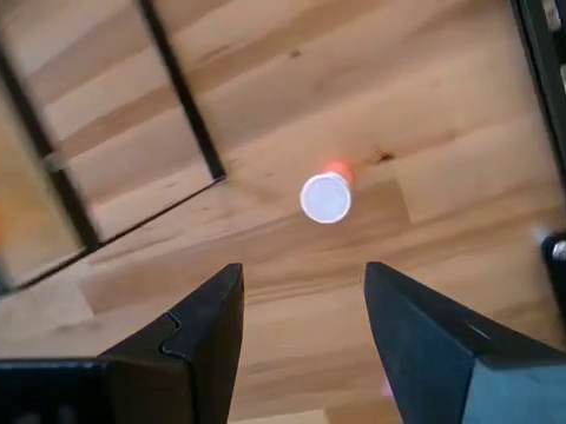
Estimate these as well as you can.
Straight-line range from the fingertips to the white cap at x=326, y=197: 10.1 centimetres.
